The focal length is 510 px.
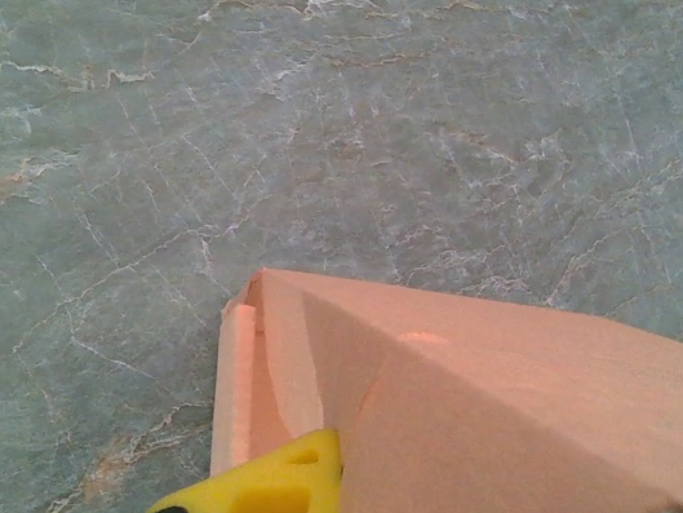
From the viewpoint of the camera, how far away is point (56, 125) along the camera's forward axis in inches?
6.99

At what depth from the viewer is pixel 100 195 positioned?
179mm

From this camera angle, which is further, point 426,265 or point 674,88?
point 674,88

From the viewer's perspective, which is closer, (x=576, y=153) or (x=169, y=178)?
(x=169, y=178)

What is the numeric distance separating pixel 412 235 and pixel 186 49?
4.82 inches

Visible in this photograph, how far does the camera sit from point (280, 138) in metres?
0.212

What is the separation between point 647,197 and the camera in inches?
11.80

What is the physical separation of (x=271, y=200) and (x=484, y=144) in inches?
4.64

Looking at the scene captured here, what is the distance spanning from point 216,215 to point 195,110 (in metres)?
0.043

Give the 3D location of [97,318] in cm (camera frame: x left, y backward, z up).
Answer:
(8.3, -17.1, -2.1)

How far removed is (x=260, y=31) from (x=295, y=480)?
7.73 inches

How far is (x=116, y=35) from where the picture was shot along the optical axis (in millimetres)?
192

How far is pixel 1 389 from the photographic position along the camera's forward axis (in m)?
0.156

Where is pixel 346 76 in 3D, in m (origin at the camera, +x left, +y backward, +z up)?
(-0.002, -0.231, 0.082)

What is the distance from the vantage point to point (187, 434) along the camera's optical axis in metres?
0.175

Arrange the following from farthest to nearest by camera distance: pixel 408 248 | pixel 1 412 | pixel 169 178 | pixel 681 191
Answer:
pixel 681 191
pixel 408 248
pixel 169 178
pixel 1 412

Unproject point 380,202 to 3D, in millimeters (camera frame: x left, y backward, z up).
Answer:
(-17, -225, 24)

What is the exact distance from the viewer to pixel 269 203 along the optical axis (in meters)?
0.204

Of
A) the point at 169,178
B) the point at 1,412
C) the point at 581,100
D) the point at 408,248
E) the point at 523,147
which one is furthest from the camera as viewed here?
the point at 581,100

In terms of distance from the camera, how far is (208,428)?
0.179 m

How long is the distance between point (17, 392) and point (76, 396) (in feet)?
0.056

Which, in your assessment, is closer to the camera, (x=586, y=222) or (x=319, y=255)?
(x=319, y=255)

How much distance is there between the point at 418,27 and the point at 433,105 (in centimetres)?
4.2
